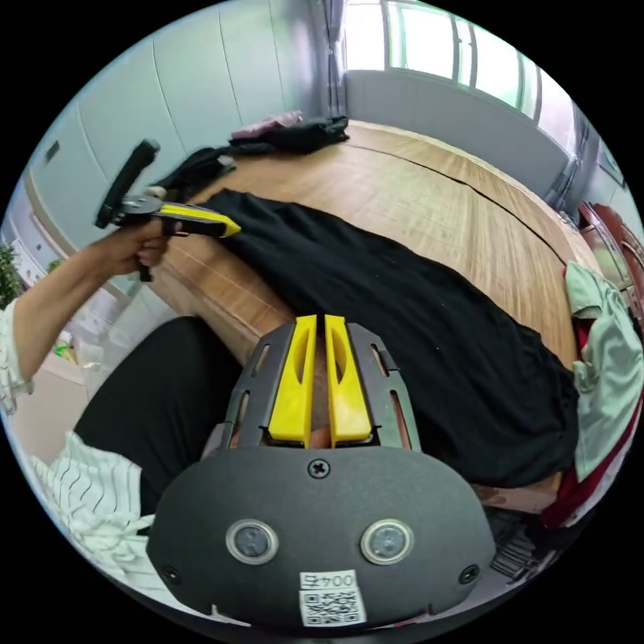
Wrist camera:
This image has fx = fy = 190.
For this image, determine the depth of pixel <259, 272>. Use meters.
approx. 0.288 m
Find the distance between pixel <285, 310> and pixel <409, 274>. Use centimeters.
approx. 20.3 cm
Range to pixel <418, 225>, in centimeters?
approx. 35.0 cm
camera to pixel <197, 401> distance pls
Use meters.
approx. 0.236 m
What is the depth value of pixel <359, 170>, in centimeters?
approx. 47.9 cm
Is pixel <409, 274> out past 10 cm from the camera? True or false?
true
